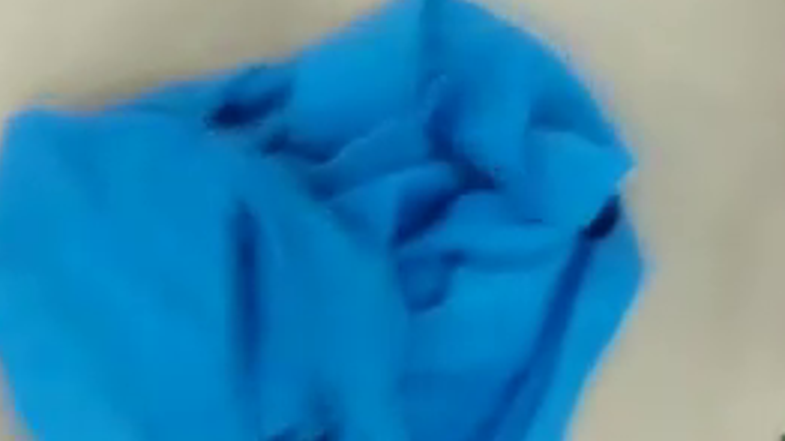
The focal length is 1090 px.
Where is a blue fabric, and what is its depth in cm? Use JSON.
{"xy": [319, 286], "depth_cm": 38.9}
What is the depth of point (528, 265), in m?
0.46
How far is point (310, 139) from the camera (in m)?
0.44
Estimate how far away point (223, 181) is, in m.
0.41
